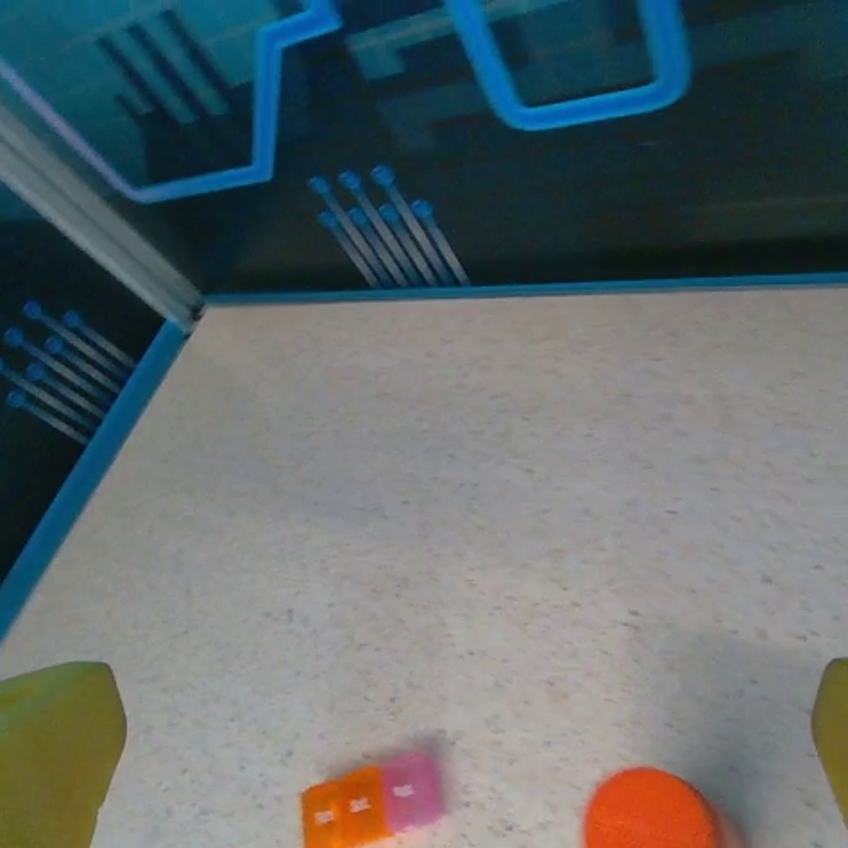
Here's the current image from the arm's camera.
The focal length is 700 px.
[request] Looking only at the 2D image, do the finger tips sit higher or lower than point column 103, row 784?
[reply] higher
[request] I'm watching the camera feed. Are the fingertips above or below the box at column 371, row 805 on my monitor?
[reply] above
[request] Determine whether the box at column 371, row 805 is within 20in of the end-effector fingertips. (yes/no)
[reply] yes
